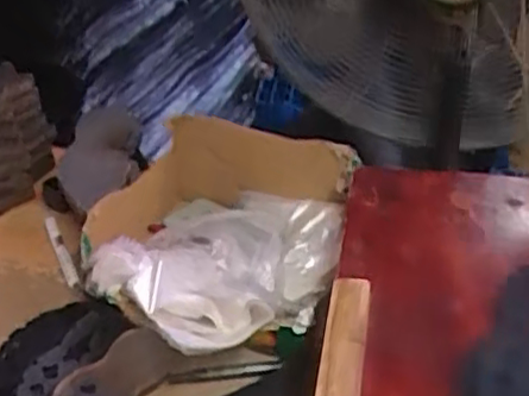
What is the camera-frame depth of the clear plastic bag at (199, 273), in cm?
87.4
